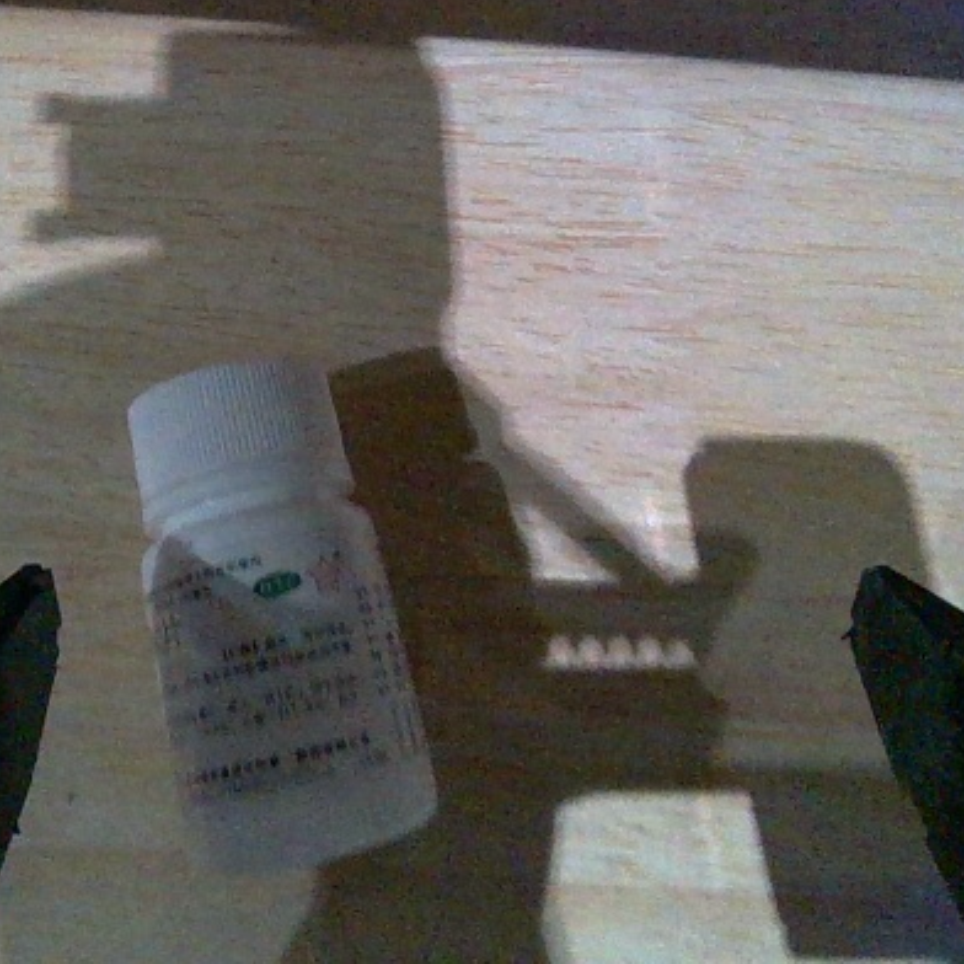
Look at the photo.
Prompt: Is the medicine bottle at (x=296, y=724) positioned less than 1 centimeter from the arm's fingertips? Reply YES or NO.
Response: NO

